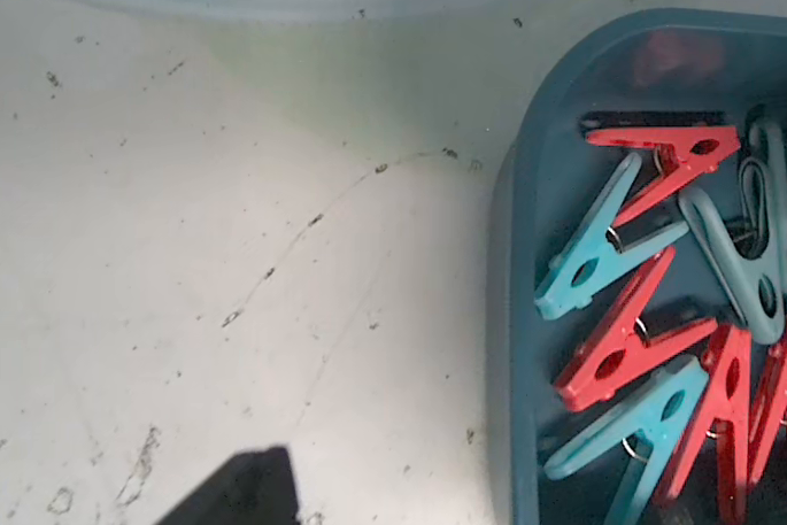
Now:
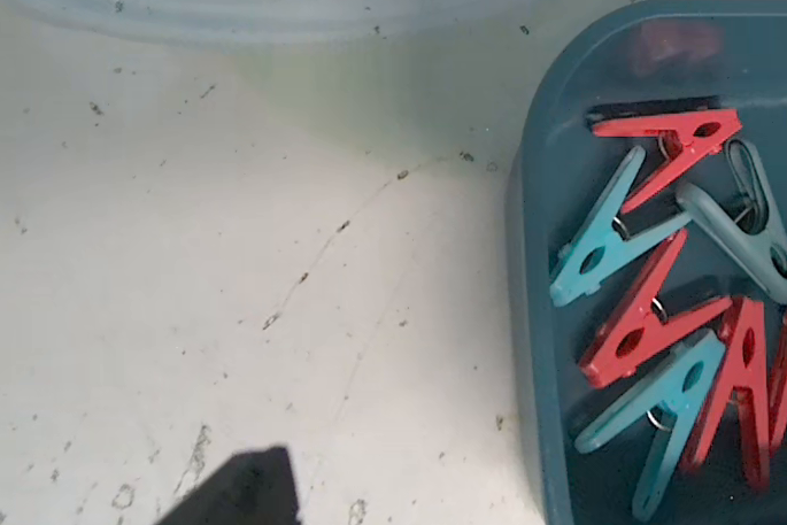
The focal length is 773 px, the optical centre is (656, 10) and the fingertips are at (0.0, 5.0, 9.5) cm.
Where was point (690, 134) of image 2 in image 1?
[687, 149]
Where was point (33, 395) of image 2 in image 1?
out of view
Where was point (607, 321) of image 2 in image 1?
[588, 339]
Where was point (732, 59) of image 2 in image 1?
[734, 76]
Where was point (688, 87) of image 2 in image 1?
[688, 101]
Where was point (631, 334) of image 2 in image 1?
[612, 356]
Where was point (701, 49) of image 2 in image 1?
[704, 64]
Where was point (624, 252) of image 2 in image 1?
[615, 266]
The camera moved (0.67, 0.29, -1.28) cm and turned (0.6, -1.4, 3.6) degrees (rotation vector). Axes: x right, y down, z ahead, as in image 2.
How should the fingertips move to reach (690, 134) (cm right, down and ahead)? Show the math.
Same point in image 1: (687, 149)
Lens distortion: small, but non-square pixels can throw off triangulation
Depth: about 28.1 cm
Right of the camera: about 1.3 cm
Down from the camera: about 4.2 cm
From the fingertips = (right, down, depth) - fingertips = (1.3, 4.2, 28.1) - (0.0, 5.0, 9.5) = (1.3, -0.8, 18.6) cm
Between the fingers? no
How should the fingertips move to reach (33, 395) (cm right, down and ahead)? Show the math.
Same point in image 1: out of view, so can't triangulate
Depth: about 19.6 cm
Right of the camera: about -15.8 cm
Down from the camera: about 9.1 cm
From the fingertips = (right, down, depth) - fingertips = (-15.8, 9.1, 19.6) - (0.0, 5.0, 9.5) = (-15.8, 4.1, 10.1) cm
Between the fingers? no
